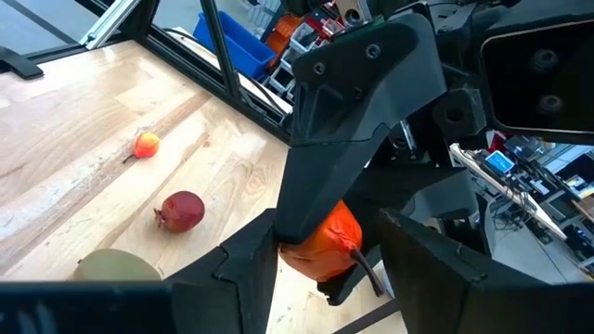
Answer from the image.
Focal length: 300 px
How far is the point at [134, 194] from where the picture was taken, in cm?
35 cm.
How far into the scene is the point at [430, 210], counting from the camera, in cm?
13 cm.
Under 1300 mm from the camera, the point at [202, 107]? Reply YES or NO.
YES.
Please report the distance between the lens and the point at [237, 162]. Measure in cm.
50 cm.
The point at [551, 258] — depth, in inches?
171 in.
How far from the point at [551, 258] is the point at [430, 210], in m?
5.74 m.
